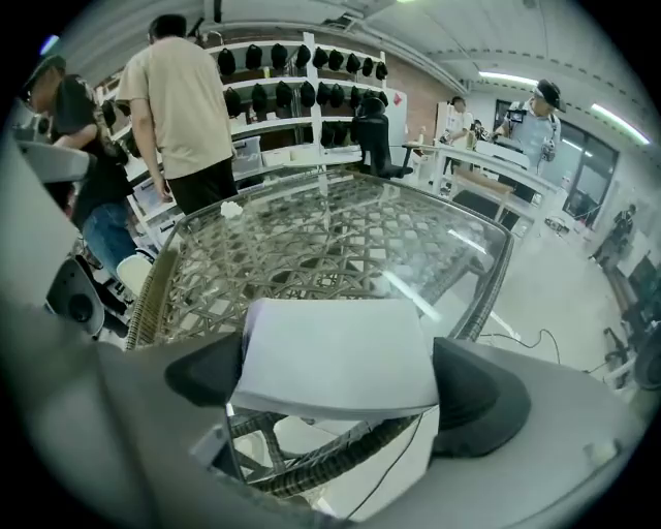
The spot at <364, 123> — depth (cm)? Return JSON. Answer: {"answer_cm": 121.5}
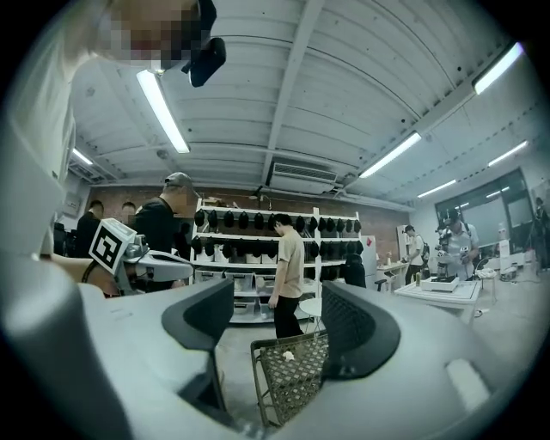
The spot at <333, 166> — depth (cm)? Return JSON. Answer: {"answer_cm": 236.4}
